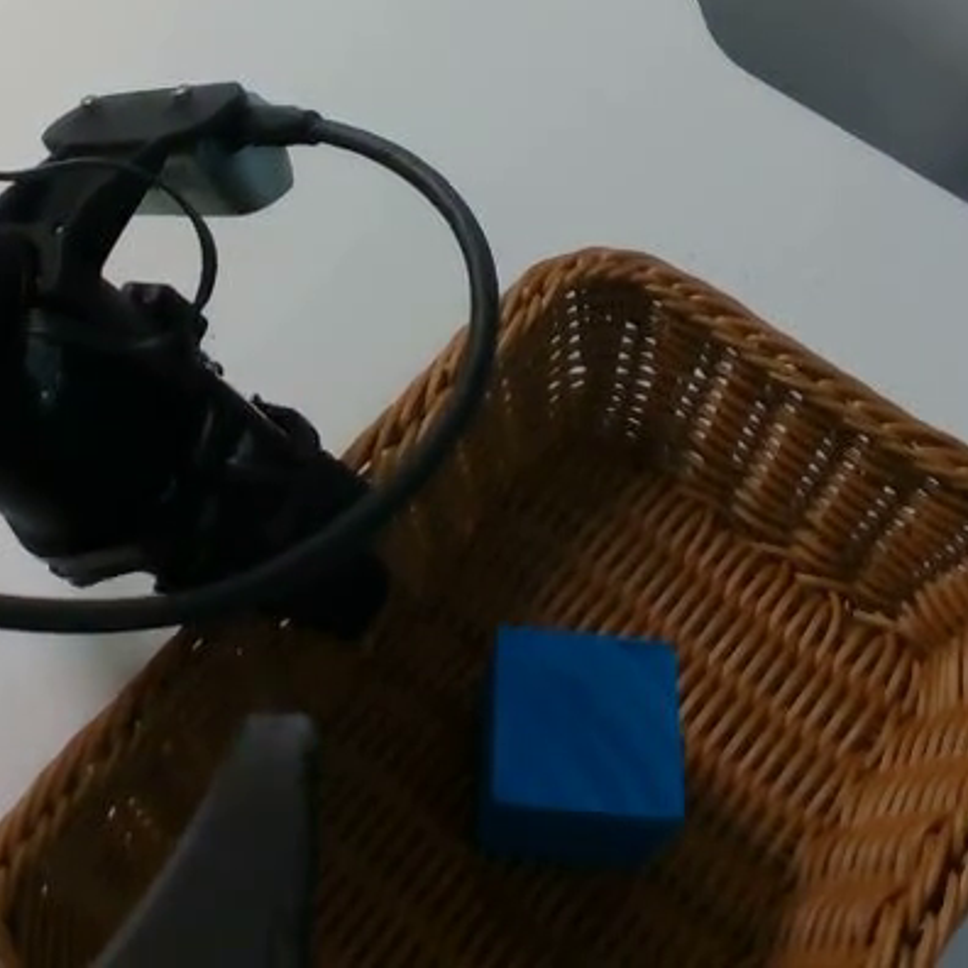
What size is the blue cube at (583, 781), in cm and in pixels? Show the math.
True span ≈ 6.5 cm
Edge pixels: (579, 866), (591, 637)
Apparent span = √((591 - 579)² + (866 - 637)²) = 229 px
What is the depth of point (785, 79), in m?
0.67
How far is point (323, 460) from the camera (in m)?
0.36
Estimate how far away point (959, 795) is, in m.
0.39
